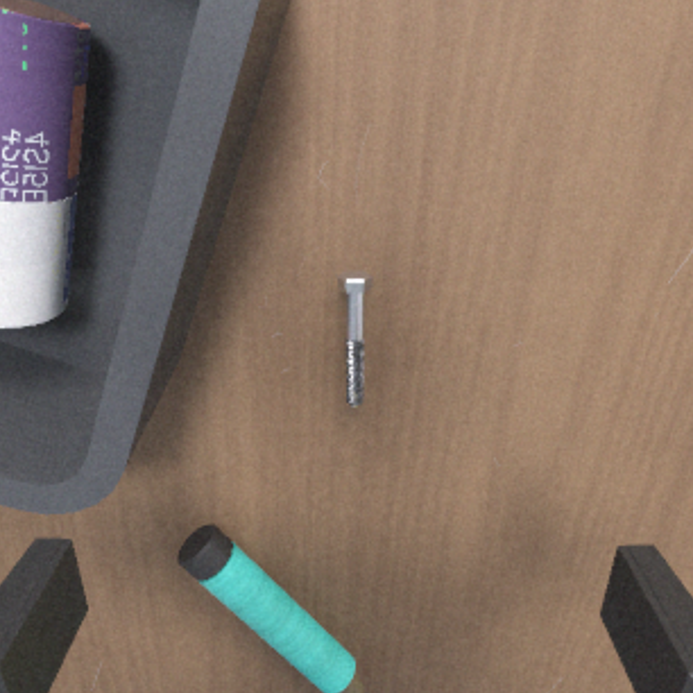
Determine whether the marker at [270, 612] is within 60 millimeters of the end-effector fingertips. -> No
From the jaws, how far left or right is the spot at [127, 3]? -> Probably 4.6 centimeters to the left.
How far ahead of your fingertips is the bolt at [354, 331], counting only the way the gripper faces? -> Still 7.4 centimeters.
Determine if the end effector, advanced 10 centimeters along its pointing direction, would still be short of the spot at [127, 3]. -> No
